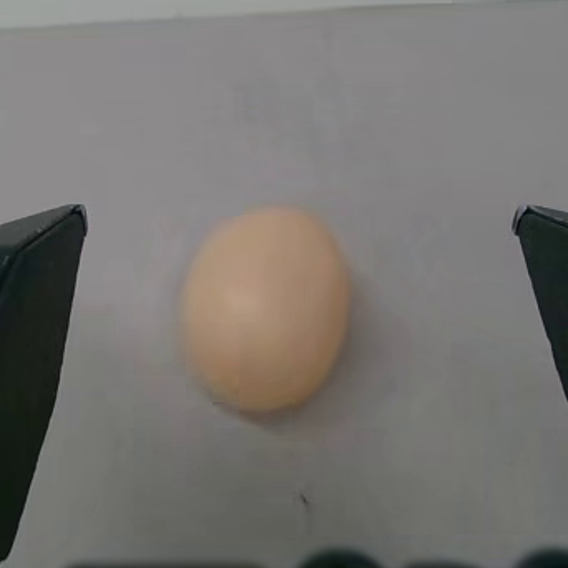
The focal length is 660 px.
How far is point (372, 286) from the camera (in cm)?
17.1
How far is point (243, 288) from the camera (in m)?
0.14
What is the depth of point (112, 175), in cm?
19.5
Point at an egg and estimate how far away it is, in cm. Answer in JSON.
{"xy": [266, 288], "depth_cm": 13.7}
